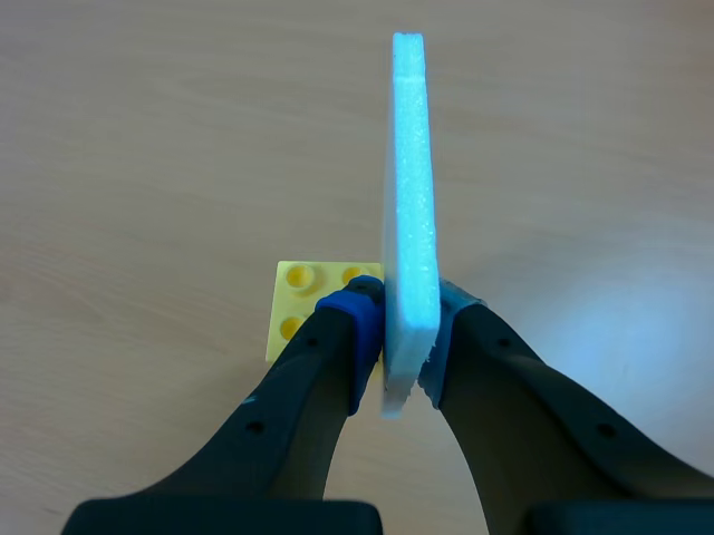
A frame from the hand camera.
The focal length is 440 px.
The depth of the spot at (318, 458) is 3.2 inches.
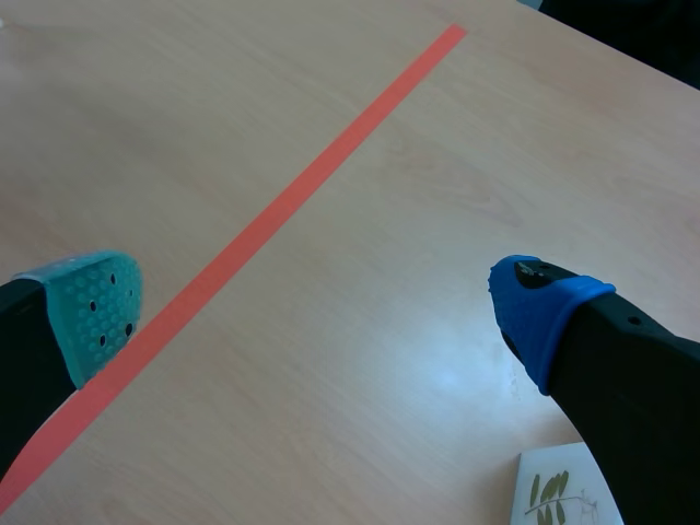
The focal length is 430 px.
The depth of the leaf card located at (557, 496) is 8.8 inches.
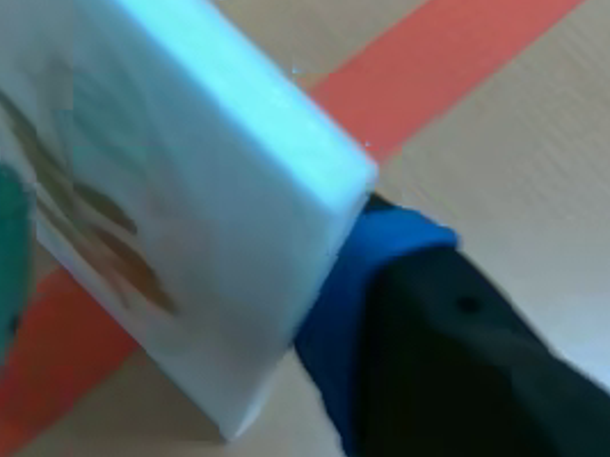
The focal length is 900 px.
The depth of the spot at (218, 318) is 3.4 inches.
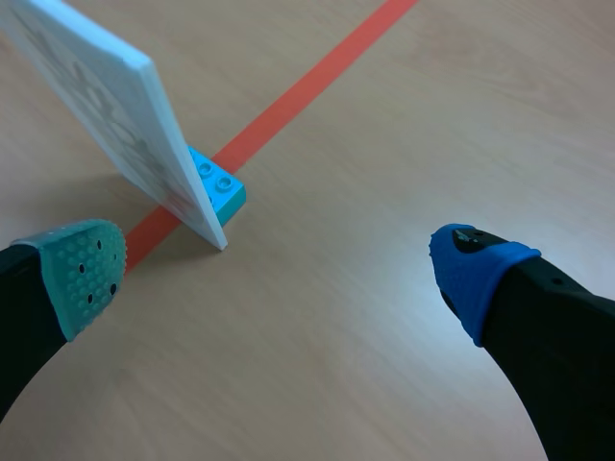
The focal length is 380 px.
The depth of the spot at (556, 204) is 9.9 inches.
